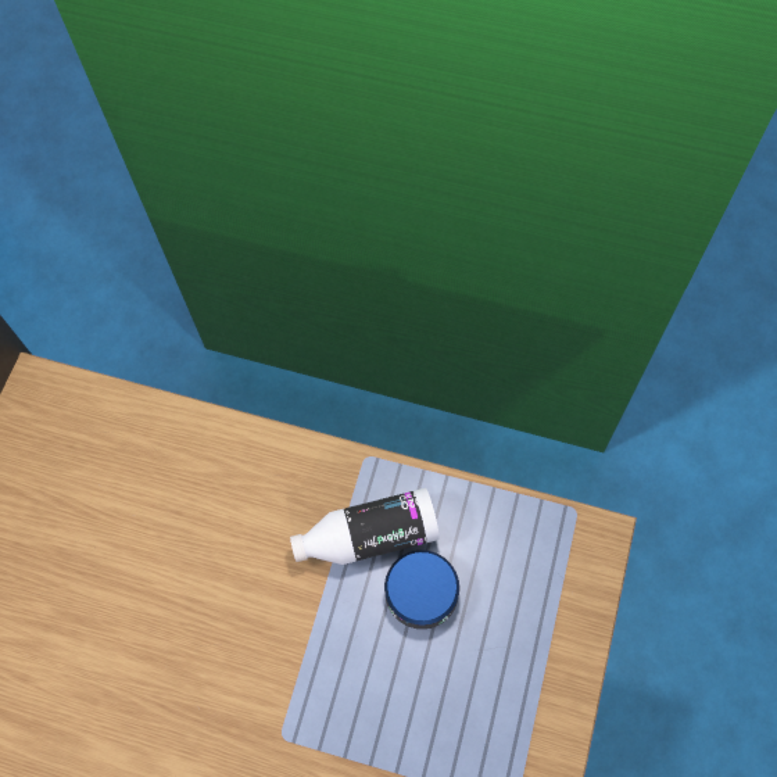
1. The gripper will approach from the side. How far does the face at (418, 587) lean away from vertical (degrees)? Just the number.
90
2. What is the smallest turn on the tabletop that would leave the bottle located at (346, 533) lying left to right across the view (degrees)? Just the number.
15
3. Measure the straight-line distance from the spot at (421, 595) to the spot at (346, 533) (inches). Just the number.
4.3
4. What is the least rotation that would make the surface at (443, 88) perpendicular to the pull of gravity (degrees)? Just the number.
90
